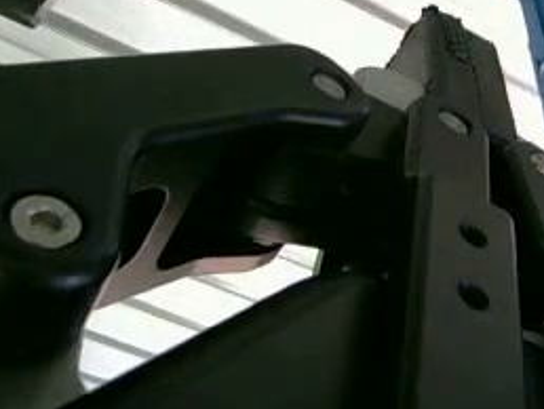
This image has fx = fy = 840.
pixel <437, 131> camera depth	5 in
pixel <270, 163> depth (from camera)	4 in
line length pixel <437, 131> to pixel <509, 262>	1 in
pixel <509, 262> distance to camera	4 in
pixel <167, 144> distance from lens	4 in
shallower of pixel <89, 163> and pixel <374, 186>	pixel <89, 163>
true distance pixel <89, 163> to pixel <270, 163>	1 in
pixel <289, 391> depth estimate	3 in
